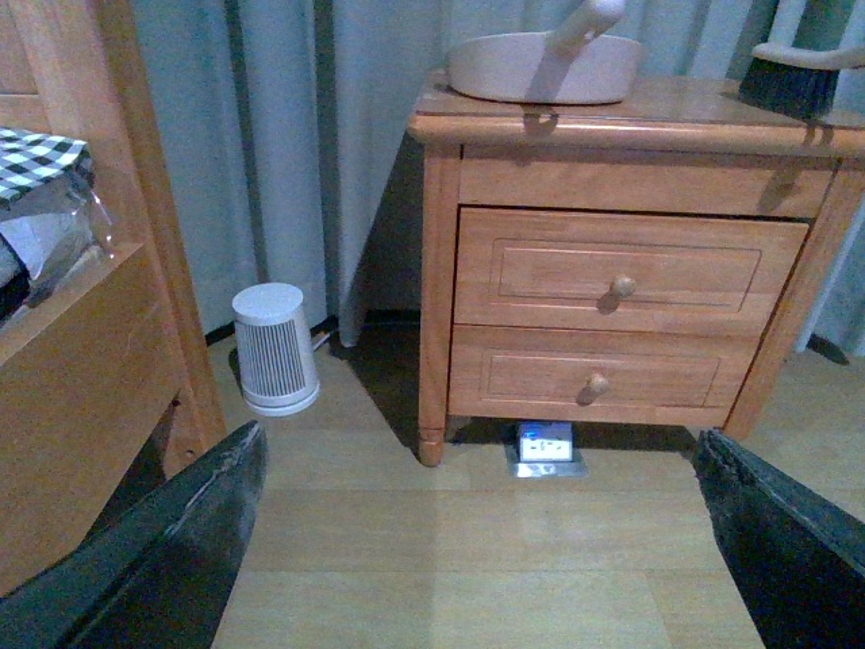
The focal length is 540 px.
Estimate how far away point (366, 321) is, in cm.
110.5
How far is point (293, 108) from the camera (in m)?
0.808
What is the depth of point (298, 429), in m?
0.857
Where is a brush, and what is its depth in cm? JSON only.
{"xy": [791, 81], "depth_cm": 58.9}
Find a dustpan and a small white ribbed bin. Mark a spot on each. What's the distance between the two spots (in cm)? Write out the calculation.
Dustpan: at (572, 64), depth ≈ 53.8 cm
Small white ribbed bin: at (280, 384), depth ≈ 87.1 cm
Difference across the image ≈ 52.3 cm
Depth difference = 87.1 - 53.8 = 33.3 cm
Straight-line distance = √(difference across the image² + depth difference²) = √(52.3² + 33.3²) = 62.0 cm
